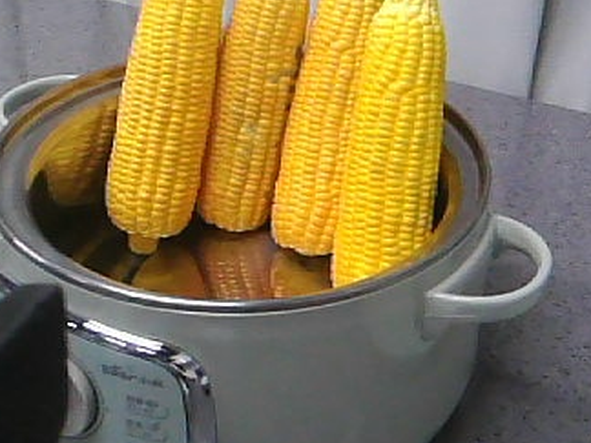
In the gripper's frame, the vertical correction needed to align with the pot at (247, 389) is 150 mm down.
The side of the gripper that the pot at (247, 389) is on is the left.
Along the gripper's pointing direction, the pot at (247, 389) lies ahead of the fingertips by 190 mm.
